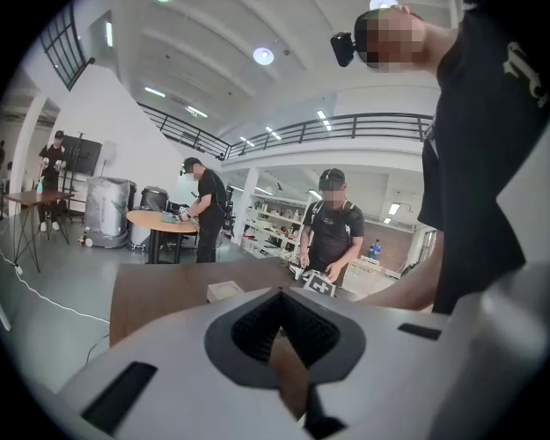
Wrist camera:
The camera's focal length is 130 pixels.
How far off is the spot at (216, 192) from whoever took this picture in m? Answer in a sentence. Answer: I'd estimate 1.5 m.
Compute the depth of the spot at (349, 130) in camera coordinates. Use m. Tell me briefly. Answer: Looks like 2.2 m.
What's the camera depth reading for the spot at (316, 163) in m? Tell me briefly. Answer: About 2.4 m.
